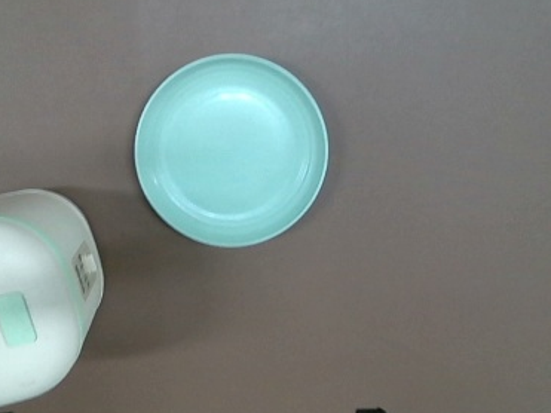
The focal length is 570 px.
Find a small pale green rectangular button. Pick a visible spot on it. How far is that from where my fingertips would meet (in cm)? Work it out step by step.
Where the fingertips would meet: at (191, 404), depth: about 15.5 cm
Small pale green rectangular button: at (11, 311), depth: about 45.8 cm
Ahead = object depth - fingertip depth = 45.8 - 15.5 = 30.3 cm
Right of the fingertips: about -16.4 cm
Down from the fingertips: about 3.0 cm
Total distance = sqrt(ahead^2 + right^2 + down^2) = sqrt(30.3^2 + (-16.4)^2 + 3.0^2) = 34.6 cm
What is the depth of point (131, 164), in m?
0.616
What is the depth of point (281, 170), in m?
0.614
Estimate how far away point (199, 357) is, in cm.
67.3
